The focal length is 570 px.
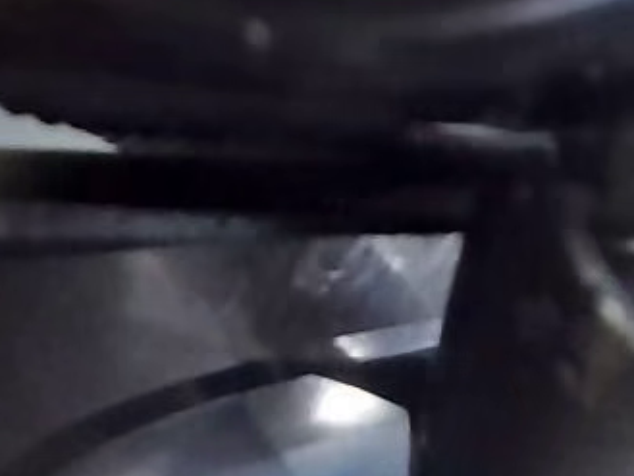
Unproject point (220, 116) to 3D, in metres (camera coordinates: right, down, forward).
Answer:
(-0.009, -0.012, 0.057)

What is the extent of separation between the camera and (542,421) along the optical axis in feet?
0.177

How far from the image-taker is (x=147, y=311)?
7.1 centimetres

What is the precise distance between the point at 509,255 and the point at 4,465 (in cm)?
6.6

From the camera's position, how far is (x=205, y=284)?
0.233 ft

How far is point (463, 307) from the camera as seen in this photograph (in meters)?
0.064

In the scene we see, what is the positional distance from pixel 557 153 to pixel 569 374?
0.022 m

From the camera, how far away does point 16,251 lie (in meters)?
0.063

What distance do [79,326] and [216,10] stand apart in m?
0.041

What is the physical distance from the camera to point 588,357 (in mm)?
49

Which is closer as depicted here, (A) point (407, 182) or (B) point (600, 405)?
(B) point (600, 405)

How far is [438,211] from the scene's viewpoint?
0.073 meters

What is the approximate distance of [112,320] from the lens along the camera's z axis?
0.070 meters

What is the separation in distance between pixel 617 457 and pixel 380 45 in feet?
0.141

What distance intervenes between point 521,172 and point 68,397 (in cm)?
6.0

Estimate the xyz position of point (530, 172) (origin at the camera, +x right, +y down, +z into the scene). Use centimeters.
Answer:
(2.1, -0.6, 5.7)

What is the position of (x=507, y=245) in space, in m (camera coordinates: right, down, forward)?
(0.019, 0.001, 0.057)

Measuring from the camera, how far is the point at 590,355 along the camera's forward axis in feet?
0.161

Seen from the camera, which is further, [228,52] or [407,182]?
[407,182]
